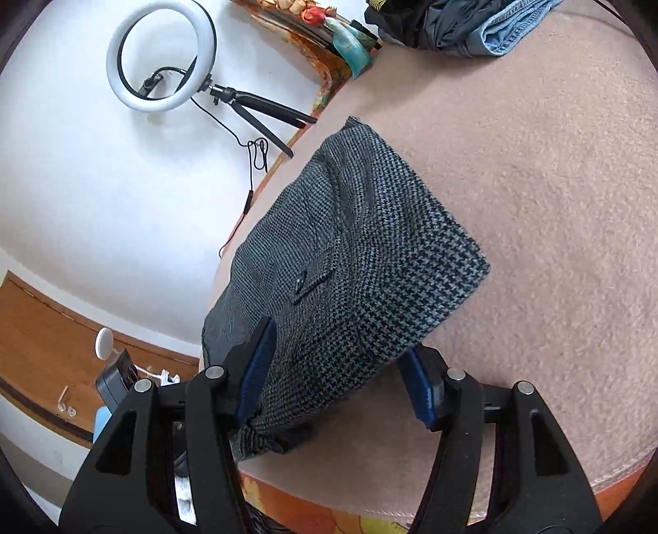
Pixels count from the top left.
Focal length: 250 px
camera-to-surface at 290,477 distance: 13.7 cm.
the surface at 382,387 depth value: 11.7 cm.
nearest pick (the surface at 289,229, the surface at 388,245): The surface at 388,245.
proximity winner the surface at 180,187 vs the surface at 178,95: The surface at 178,95.
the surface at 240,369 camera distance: 8.2 cm.
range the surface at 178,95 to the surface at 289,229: 38.6 cm.
